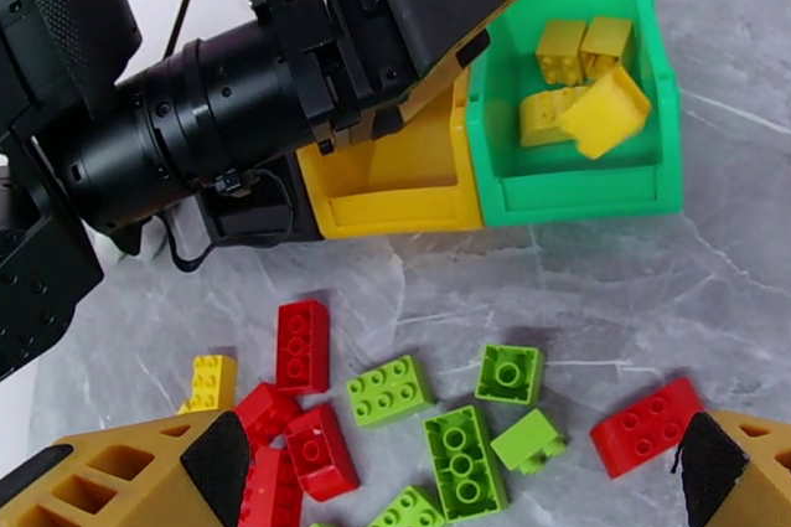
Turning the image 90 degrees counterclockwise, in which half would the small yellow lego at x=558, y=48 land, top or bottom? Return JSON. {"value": "top"}
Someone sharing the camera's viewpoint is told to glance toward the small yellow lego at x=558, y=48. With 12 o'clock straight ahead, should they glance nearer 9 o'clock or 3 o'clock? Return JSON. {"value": "3 o'clock"}
